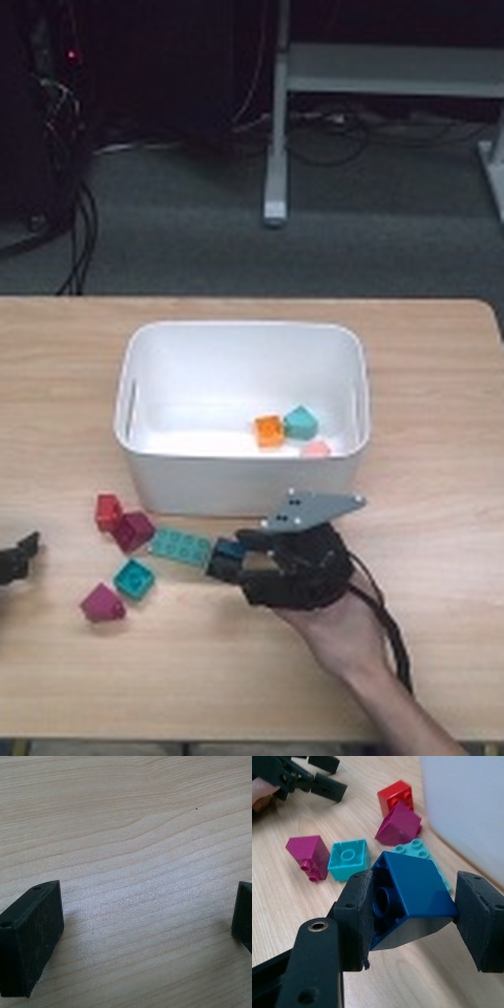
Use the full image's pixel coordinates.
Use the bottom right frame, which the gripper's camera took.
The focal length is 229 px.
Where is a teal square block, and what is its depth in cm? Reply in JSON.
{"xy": [349, 859], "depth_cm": 20.0}
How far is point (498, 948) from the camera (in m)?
0.08
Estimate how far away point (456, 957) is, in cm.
15.6
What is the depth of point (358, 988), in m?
0.15
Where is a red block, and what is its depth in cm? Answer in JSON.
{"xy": [395, 795], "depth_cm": 22.9}
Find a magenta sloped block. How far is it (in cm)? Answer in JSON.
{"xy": [399, 825], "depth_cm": 21.0}
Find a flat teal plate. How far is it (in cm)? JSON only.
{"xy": [417, 850], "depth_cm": 20.7}
